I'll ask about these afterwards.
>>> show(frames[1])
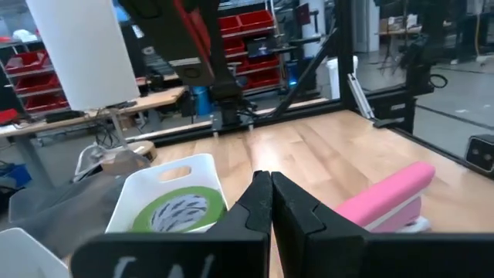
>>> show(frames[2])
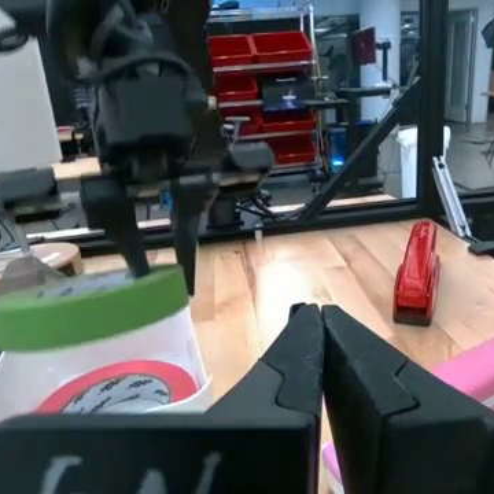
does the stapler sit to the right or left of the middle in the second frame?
right
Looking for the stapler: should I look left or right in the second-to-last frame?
right
